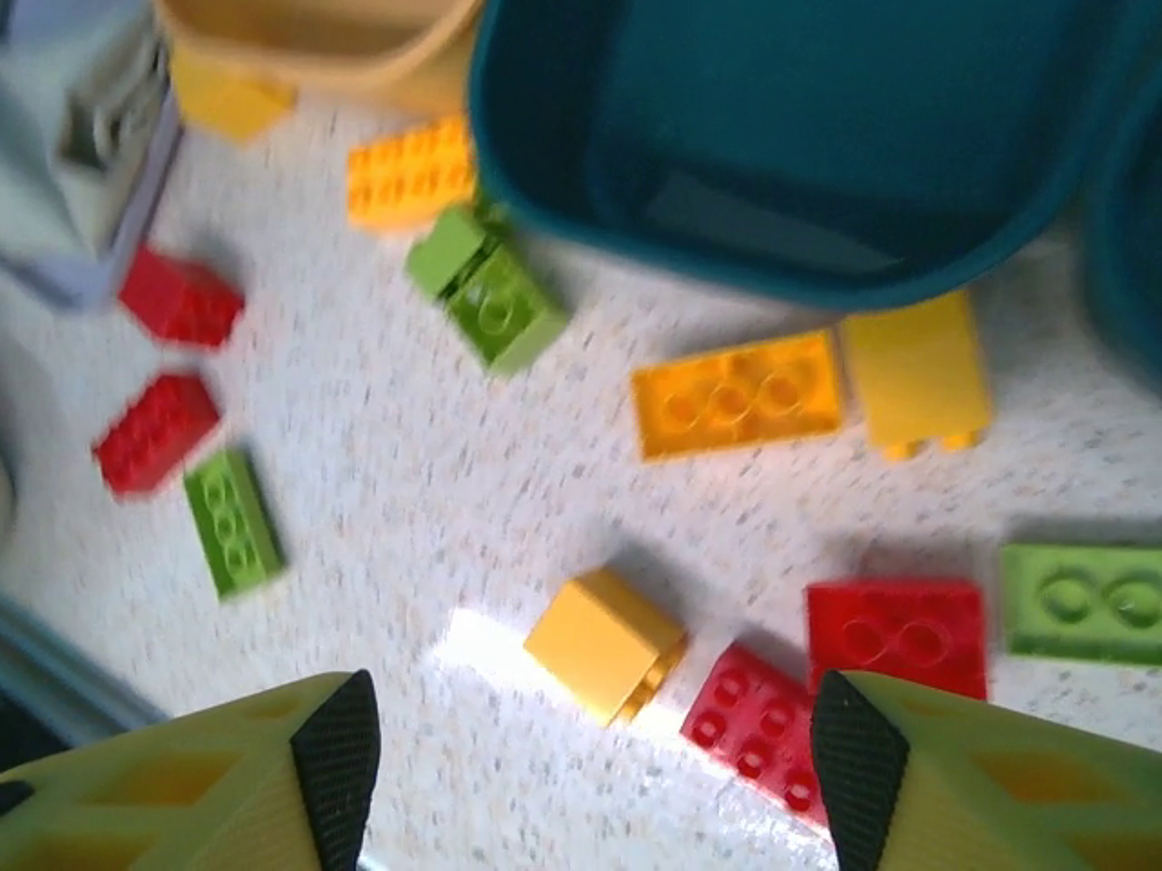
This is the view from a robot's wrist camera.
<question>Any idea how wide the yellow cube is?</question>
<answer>About 1.8 inches.</answer>
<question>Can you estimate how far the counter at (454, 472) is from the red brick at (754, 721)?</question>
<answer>About 5.7 inches.</answer>
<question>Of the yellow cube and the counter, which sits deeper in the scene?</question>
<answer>The counter.</answer>
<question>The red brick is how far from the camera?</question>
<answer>About 8.7 inches.</answer>
